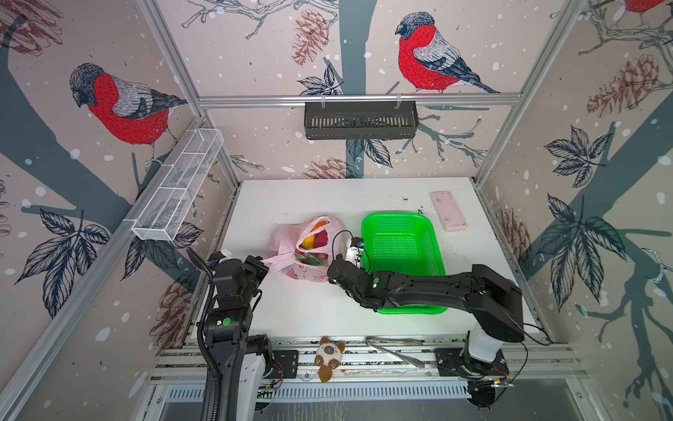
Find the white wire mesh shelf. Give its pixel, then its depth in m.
(172, 193), 0.779 m
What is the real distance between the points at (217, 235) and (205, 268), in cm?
63.5
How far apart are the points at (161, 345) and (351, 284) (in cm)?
64.0
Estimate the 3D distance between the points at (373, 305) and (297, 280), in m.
0.366
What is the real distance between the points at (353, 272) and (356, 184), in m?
0.701
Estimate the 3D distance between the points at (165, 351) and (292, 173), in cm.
82.3
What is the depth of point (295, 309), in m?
0.879
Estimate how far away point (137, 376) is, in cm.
68.5
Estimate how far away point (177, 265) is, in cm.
86.4
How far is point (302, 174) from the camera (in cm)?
127.3
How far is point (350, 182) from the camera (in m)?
1.279
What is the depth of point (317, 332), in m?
0.808
